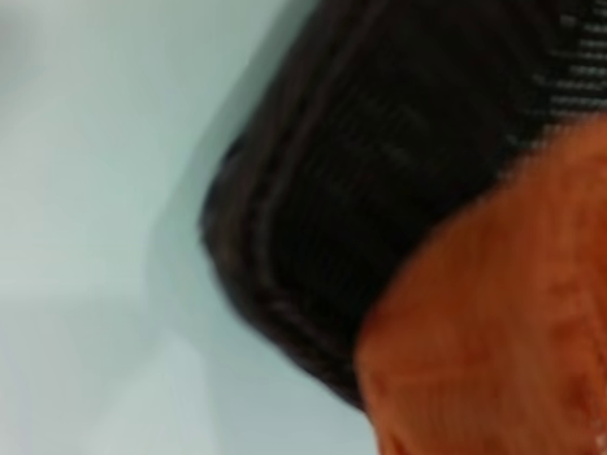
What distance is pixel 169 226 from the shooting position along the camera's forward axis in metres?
0.318

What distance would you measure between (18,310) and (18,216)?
3.4 cm

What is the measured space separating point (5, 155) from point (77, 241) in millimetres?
40

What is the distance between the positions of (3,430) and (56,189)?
90 mm

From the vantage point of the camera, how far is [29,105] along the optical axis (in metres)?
0.285

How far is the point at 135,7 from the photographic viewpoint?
301 mm

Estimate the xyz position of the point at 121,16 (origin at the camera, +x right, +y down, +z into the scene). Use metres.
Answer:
(-0.068, -0.079, 0.299)

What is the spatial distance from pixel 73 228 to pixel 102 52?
0.217ft

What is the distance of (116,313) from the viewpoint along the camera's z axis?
31.2 centimetres

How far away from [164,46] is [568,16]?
0.216 m

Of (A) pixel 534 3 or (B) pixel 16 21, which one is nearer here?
(B) pixel 16 21

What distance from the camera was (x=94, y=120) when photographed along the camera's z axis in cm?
29.8

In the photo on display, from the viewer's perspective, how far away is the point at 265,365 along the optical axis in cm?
35.3

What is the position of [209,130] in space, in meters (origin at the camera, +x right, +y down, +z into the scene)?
(-0.038, -0.039, 0.321)

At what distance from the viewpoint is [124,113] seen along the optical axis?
0.303 m

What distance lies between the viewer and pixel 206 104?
0.319 meters

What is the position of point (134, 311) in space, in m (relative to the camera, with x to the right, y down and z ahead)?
(-0.066, 0.033, 0.316)

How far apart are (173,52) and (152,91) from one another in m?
0.018

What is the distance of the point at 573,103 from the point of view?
1.342 feet
